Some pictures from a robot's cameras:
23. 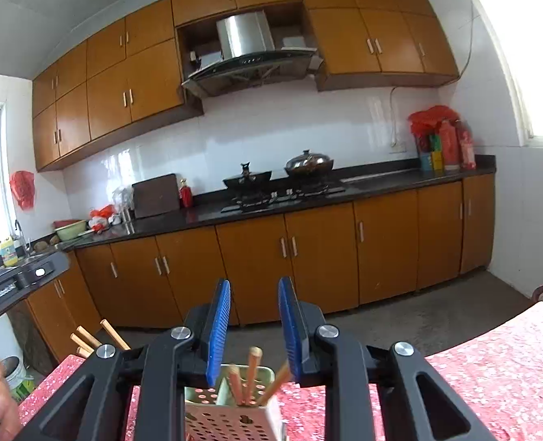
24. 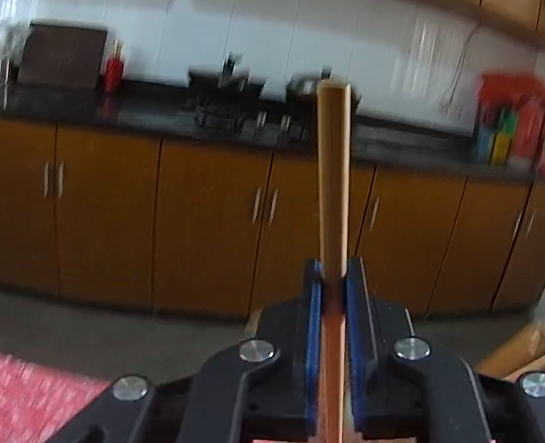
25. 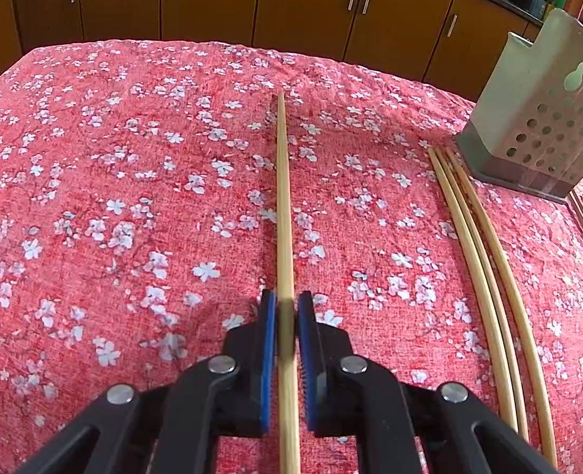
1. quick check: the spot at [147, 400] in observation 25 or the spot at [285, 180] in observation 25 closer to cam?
spot at [147, 400] in observation 25
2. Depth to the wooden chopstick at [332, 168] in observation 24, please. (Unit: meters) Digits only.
0.09
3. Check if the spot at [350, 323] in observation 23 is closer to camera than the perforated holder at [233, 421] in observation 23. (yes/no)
No.
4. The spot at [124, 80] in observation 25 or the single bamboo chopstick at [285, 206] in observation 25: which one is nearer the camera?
single bamboo chopstick at [285, 206] in observation 25
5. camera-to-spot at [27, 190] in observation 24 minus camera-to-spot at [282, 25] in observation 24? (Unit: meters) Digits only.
-0.44
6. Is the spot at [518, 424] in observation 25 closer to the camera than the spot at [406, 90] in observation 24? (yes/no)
Yes.
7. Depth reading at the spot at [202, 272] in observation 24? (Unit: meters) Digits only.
1.50
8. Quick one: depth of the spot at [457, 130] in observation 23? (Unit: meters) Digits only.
1.33
